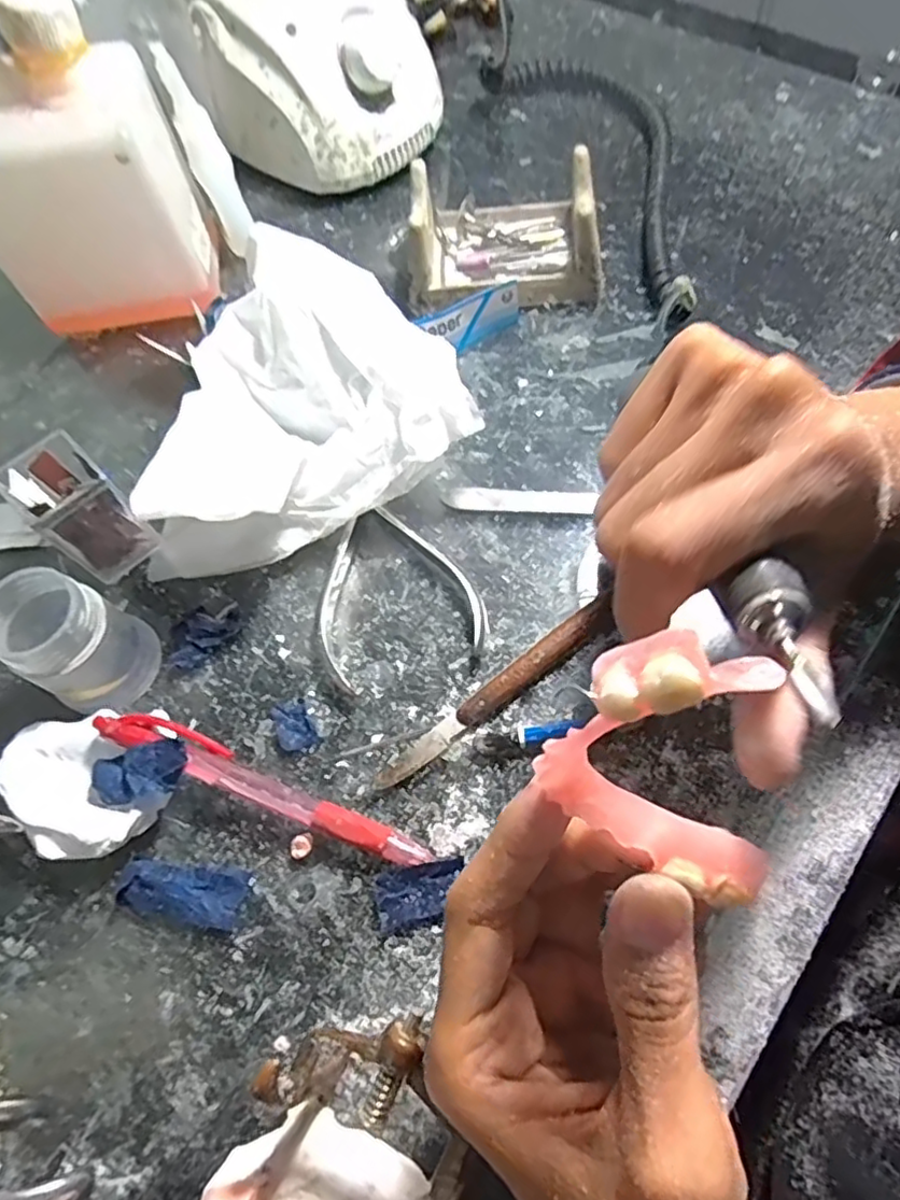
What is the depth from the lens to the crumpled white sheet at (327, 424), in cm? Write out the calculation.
Edges: (321, 245), (151, 580)
Actual size across the view ~ 16.4 cm
Apparent size = sqrt((321 - 151)**2 + (580 - 245)**2) = 376 px
Focal length ~ 670 px
Depth = focal length * actual size / apparent size = 670 * 16.4 / 376 = 29.2 cm
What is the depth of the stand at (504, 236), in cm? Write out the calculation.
Edges: (407, 230), (599, 230)
Actual size across the view ~ 9.9 cm
Apparent size = 599 - 407 = 192 px
Depth = focal length * actual size / apparent size = 670 * 9.9 / 192 = 34.5 cm
